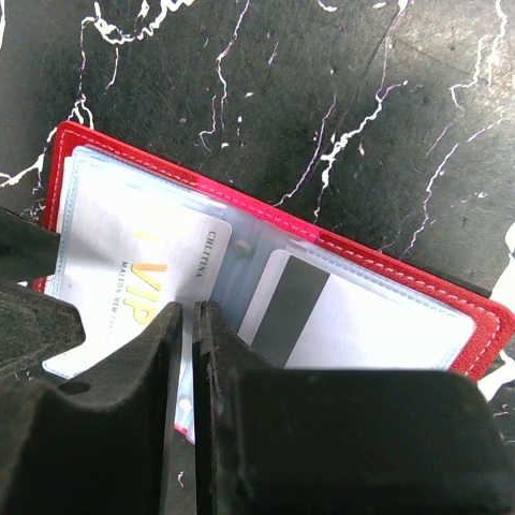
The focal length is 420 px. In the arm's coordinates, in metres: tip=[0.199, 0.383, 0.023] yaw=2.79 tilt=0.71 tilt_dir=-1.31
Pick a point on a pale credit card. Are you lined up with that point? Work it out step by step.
Pale credit card: at (137, 251)
Going straight down, the gripper lands at: (188, 308)
Gap right in the picture ≈ -0.020 m
Gap up in the picture ≈ 0.018 m
Picture right, in the arm's axes = (cos(yaw), sin(yaw)) = (cos(2.79), sin(2.79)) = (-0.939, 0.344)
Picture up, in the arm's axes = (-sin(yaw), cos(yaw)) = (-0.344, -0.939)
Move = gap right × picture right + gap up × picture up = -0.020 × (-0.939, 0.344) + 0.018 × (-0.344, -0.939) = (0.013, -0.024) m
Target = tip + move = (0.199, 0.383) + (0.013, -0.024) = (0.212, 0.359) m
Length of the move = √(0.013² + (-0.024)²) = 0.027 m
Lined up (within 0.02 m)? 0.027 ≥ 0.02, so no
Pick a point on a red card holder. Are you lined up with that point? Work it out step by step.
Red card holder: at (495, 322)
Going straight down, the gripper lands at: (188, 308)
Gap right in the picture ≈ 0.093 m
Gap up in the picture ≈ 0.011 m (measured parallel to the ground, though from here the point appears below the landing spot)
Picture right, in the arm's axes = (cos(yaw), sin(yaw)) = (cos(2.79), sin(2.79)) = (-0.939, 0.344)
Picture up, in the arm's axes = (-sin(yaw), cos(yaw)) = (-0.344, -0.939)
Move = gap right × picture right + gap up × picture up = 0.093 × (-0.939, 0.344) + 0.011 × (-0.344, -0.939) = (-0.091, 0.022) m
Target = tip + move = (0.199, 0.383) + (-0.091, 0.022) = (0.108, 0.405) m
Length of the move = √((-0.091)² + 0.022²) = 0.094 m
Lined up (within 0.02 m)? 0.094 ≥ 0.02, so no
